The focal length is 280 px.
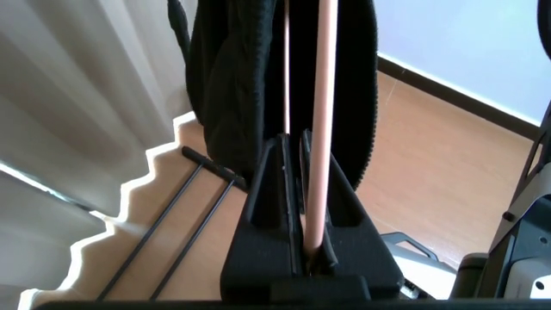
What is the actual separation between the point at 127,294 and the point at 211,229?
0.373 m

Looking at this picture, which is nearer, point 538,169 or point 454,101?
point 538,169

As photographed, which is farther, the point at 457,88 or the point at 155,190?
the point at 457,88

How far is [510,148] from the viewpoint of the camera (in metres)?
1.428

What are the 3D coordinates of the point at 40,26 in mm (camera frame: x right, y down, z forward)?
(-512, -286, 613)

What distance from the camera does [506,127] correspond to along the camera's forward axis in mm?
1476

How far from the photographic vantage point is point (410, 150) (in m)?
1.403

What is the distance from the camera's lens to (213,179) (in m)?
1.248

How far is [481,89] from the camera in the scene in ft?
4.622

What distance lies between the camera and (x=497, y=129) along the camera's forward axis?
4.844 ft

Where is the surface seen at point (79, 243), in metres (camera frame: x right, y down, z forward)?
(-0.740, 0.338, 1.068)

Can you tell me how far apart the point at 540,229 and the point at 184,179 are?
3.799 ft

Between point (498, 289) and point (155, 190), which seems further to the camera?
point (155, 190)

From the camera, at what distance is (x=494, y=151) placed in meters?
1.414

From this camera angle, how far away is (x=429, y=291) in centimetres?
86.8

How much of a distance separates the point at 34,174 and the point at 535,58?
1.882 meters

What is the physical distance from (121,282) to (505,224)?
1.175 meters

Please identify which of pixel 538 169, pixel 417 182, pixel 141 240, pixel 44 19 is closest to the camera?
pixel 538 169

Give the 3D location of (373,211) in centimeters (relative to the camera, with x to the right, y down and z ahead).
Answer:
(45.2, 25.0, 124.5)

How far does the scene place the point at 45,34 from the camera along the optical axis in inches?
24.76

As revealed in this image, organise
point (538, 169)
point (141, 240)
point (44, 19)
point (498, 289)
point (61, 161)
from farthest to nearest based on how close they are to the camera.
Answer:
1. point (141, 240)
2. point (61, 161)
3. point (44, 19)
4. point (538, 169)
5. point (498, 289)

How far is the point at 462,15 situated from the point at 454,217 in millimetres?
891

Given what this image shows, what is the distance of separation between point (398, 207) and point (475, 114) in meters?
0.742
